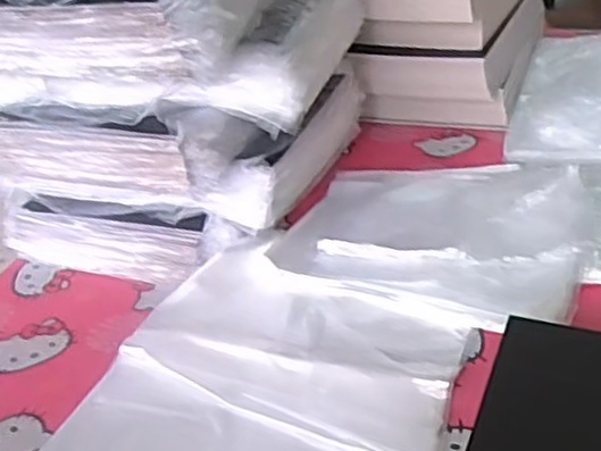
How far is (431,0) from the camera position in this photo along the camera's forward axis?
1.011 meters

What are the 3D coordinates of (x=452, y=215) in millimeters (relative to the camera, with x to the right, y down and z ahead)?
(176, -13, 880)

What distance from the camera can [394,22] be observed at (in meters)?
1.054

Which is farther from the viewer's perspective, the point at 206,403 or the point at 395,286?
the point at 395,286

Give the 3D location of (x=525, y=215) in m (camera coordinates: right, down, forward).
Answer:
(0.251, -0.012, 0.849)

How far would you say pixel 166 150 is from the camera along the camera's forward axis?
2.515 feet

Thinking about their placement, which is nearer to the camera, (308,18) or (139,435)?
(139,435)

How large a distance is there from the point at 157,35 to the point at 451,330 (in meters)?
0.402

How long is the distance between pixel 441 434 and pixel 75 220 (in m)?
0.505

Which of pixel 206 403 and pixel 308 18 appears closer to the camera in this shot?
pixel 206 403

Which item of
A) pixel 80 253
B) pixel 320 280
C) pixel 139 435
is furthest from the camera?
pixel 80 253

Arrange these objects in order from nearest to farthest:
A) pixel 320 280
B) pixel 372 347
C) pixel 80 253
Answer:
pixel 372 347, pixel 320 280, pixel 80 253

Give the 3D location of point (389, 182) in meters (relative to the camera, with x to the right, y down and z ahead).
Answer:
(0.115, -0.057, 0.984)

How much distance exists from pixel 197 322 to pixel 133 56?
0.277m

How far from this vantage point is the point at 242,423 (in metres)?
0.677

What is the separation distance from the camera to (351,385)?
2.266 feet

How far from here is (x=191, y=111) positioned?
0.774 meters

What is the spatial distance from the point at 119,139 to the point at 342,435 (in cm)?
38.5

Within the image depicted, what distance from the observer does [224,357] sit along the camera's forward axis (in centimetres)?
73.9

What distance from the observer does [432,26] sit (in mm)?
1046

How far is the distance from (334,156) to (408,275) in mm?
234

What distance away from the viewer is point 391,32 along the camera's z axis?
1066mm

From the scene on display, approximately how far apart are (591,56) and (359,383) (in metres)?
0.761
